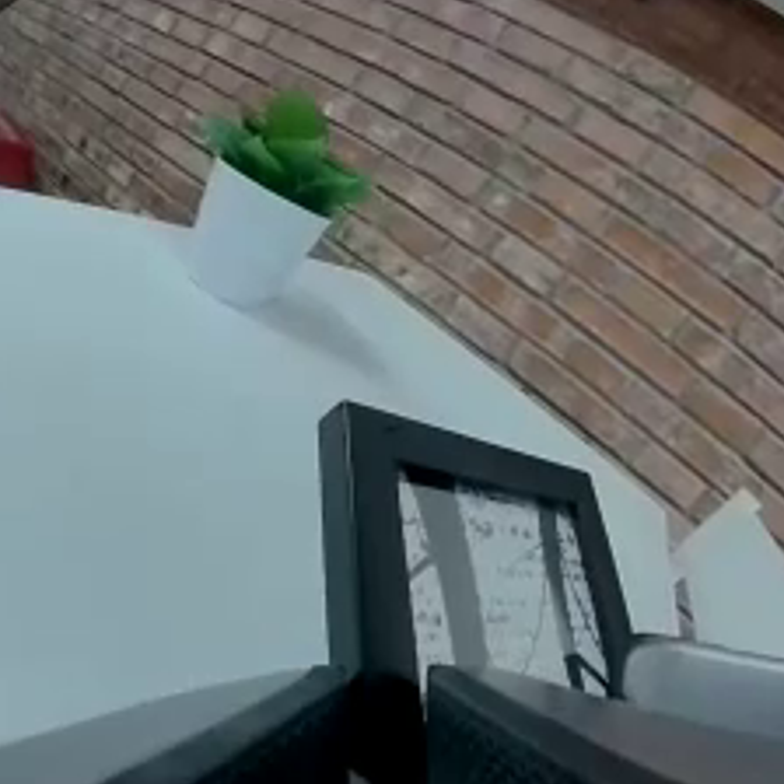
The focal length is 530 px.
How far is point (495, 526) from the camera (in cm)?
14.2
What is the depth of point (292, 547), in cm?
23.4
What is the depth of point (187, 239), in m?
0.491
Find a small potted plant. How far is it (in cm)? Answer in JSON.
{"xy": [281, 183], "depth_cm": 38.0}
